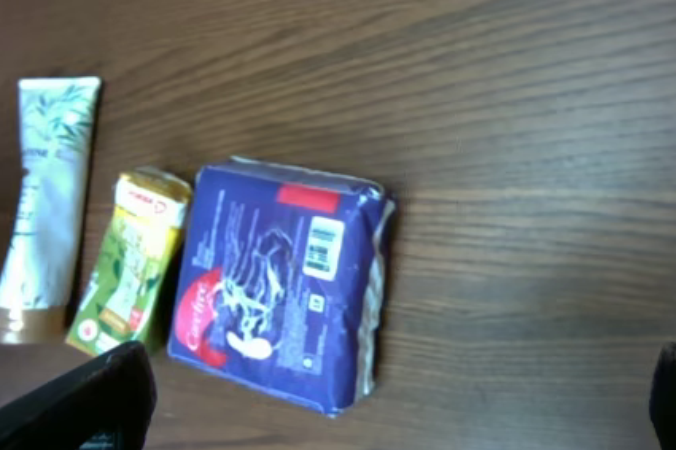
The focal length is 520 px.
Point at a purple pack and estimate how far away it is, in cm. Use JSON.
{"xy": [285, 288], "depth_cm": 29.0}
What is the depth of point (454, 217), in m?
0.32
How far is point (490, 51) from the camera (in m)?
0.32
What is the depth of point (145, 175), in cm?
36.2
